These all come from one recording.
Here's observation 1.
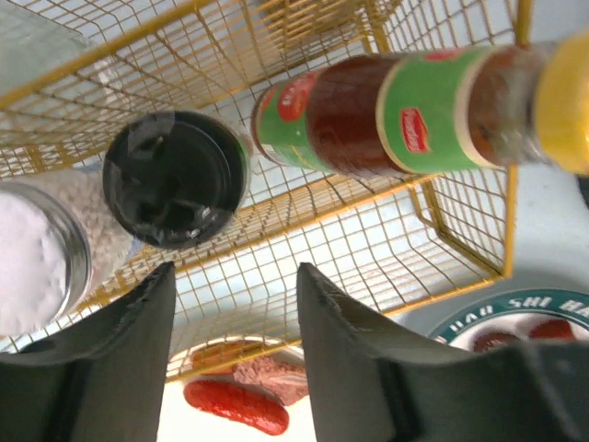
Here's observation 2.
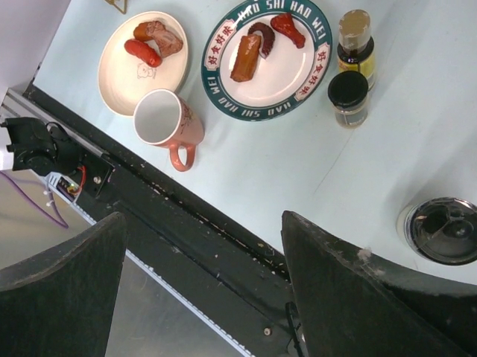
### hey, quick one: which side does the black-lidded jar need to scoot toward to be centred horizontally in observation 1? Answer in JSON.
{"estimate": "right"}

